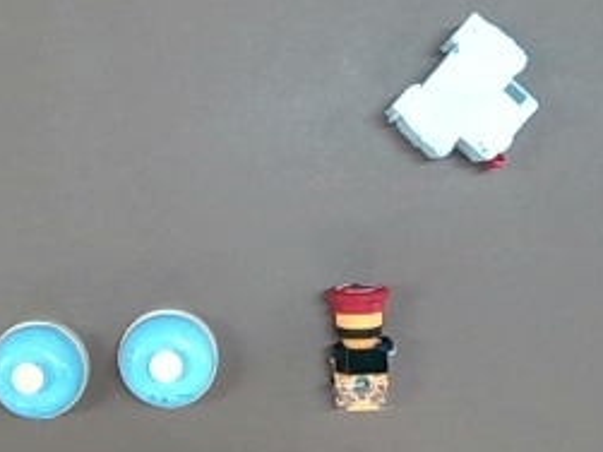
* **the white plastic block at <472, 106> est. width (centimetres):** 8
